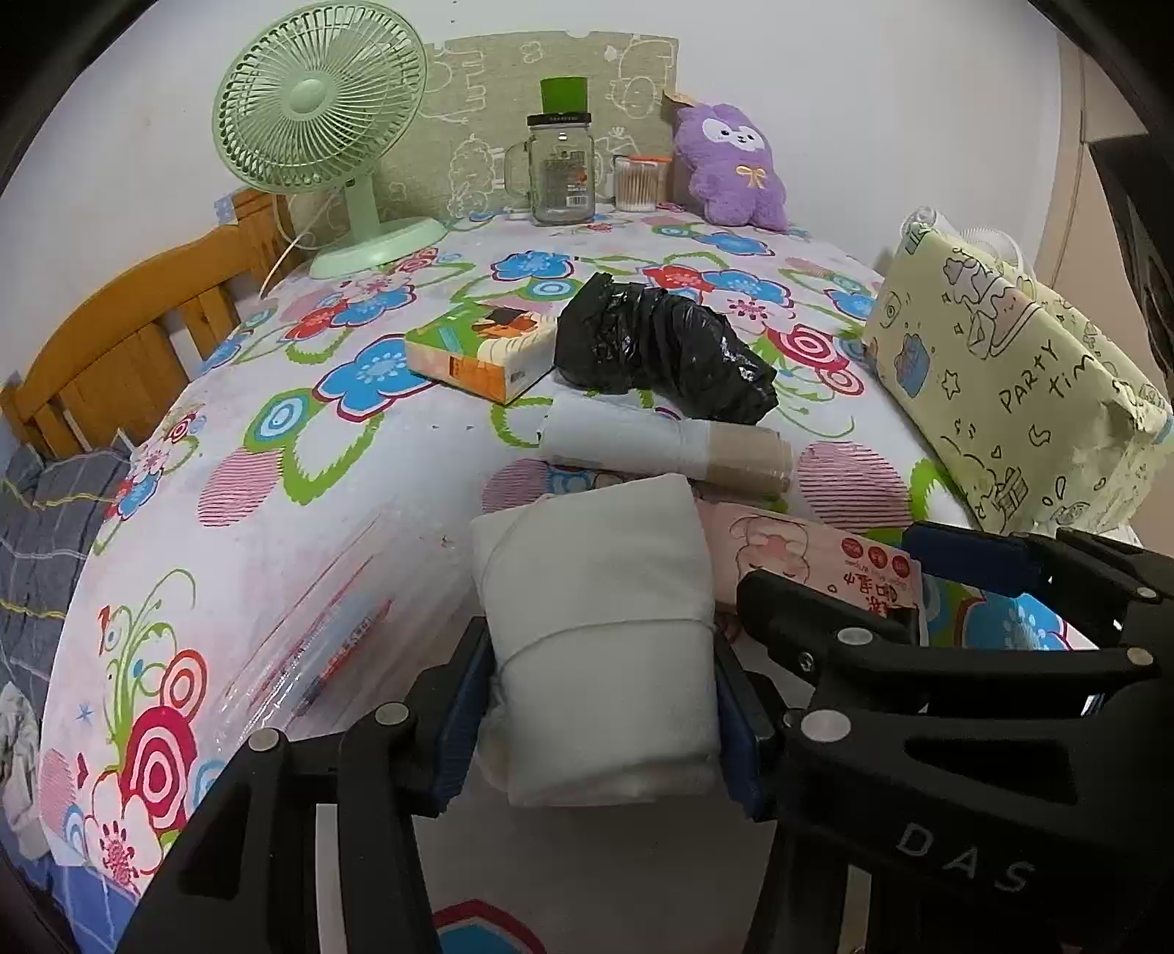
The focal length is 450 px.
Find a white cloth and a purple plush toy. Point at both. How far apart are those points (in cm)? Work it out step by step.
White cloth: pixel (596, 584), depth ≈ 10.1 cm
Purple plush toy: pixel (735, 180), depth ≈ 42.6 cm
Gap in the image plane ≈ 46.1 cm
Depth gap = 42.6 − 10.1 = 32.5 cm
Straight-line distance = √(gap in the image plane² + depth gap²) = √(46.1² + 32.5²) = 56.4 cm
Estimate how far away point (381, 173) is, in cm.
44.0
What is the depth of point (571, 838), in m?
0.093
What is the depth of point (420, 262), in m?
0.380
